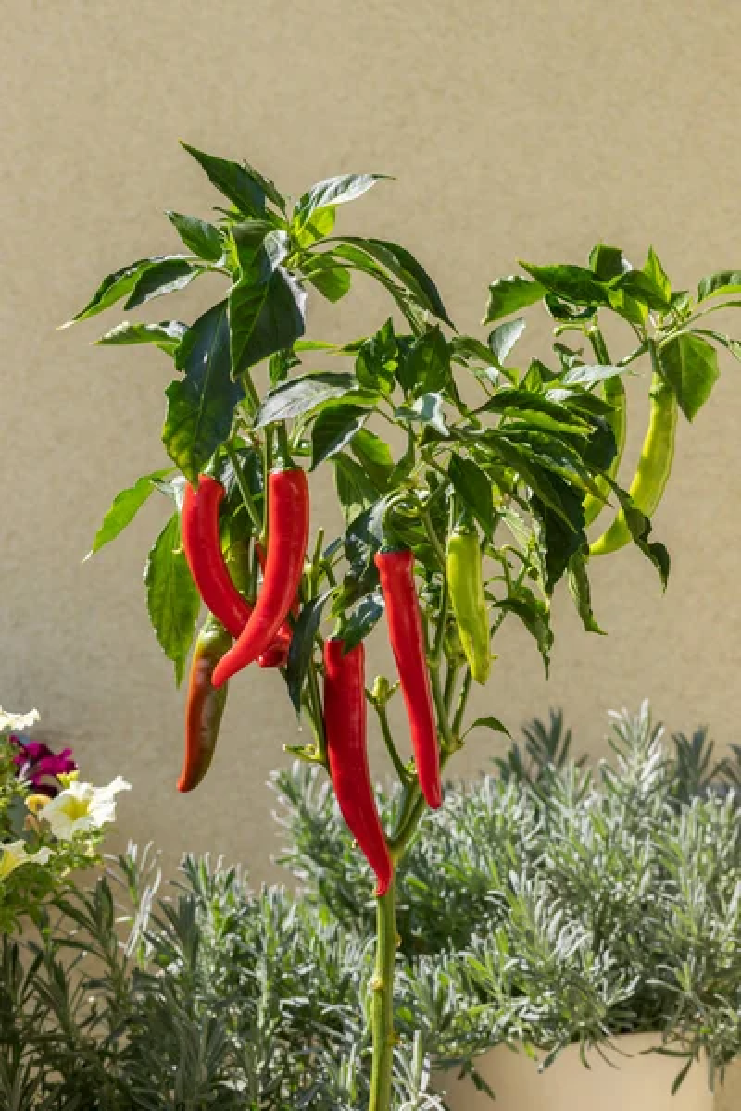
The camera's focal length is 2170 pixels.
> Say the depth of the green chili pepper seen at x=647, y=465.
About 42 in from the camera.
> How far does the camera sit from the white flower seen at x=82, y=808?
Estimated at 48 in.
